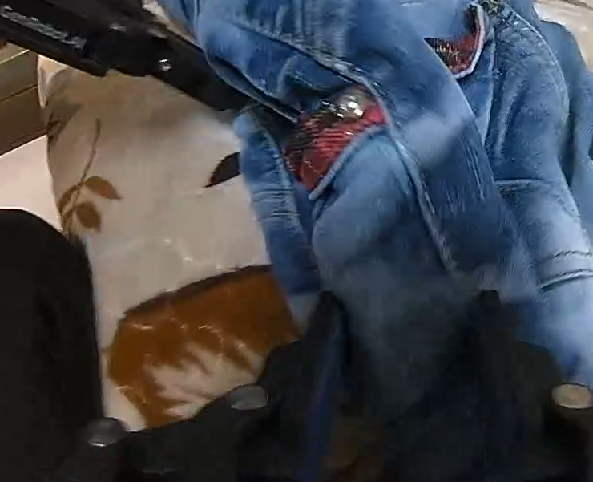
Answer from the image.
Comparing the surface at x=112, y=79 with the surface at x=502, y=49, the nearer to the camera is the surface at x=502, y=49.
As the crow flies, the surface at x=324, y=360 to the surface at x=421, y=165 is 0.06 metres.
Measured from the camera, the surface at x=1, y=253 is 0.20 metres away.
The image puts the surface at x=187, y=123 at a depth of 0.25 metres.
